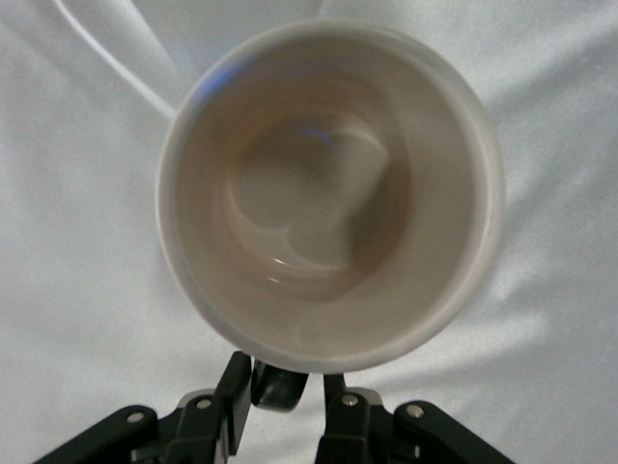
Prompt: How far off is pixel (82, 214) from whoever took this picture? Answer in cm. Return JSON.
Response: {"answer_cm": 18}

Prompt: Looking at this photo, what's the depth of the mug at (328, 193)? Answer in cm. Return JSON.
Response: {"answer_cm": 18}

Prompt: What's farther from the viewpoint: pixel (480, 318) or pixel (480, 130)? Return JSON.
Response: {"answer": "pixel (480, 318)"}

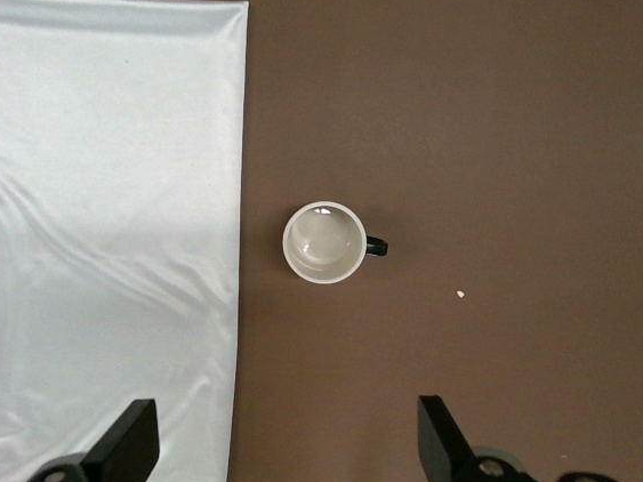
Prompt: How far off is the mug at (323, 242) from whoever took this picture? Answer in cm. Return JSON.
Response: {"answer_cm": 58}

Prompt: Looking at this photo, what's the depth of the cloth at (86, 230)? Answer in cm. Return JSON.
Response: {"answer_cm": 58}

Prompt: What's farther from the viewpoint: pixel (568, 209) or pixel (433, 426)? Return JSON.
Response: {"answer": "pixel (568, 209)"}

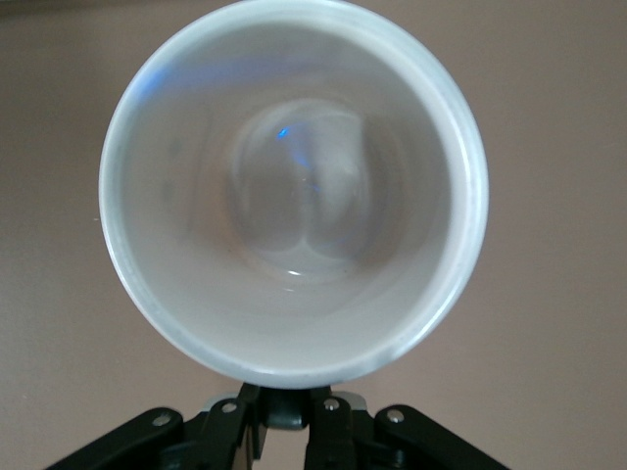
Prompt: How far off is pixel (604, 155) from whoever took this picture? Answer in cm. Return JSON.
Response: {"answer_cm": 21}

Prompt: Looking at this photo, what's the depth of pixel (133, 387)? Answer in cm. Return JSON.
Response: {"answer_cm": 22}

Prompt: What's farther from the viewpoint: pixel (332, 71) or the mug at (295, 187)? Return JSON.
Response: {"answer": "mug at (295, 187)"}

